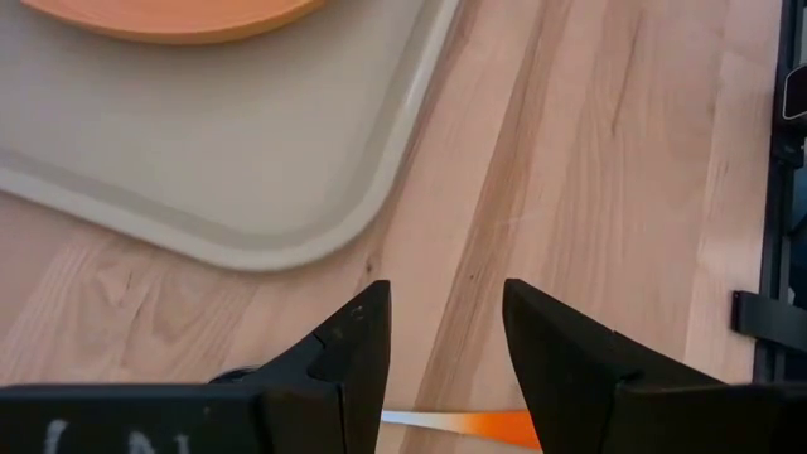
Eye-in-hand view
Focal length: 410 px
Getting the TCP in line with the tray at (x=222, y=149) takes 11cm to the left and 2cm up.
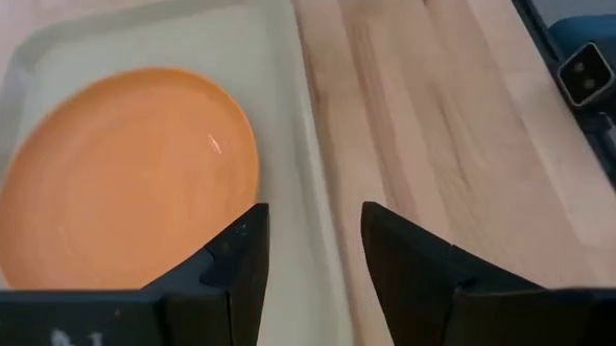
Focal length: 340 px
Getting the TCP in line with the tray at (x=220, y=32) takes 9cm to the left and 6cm up.
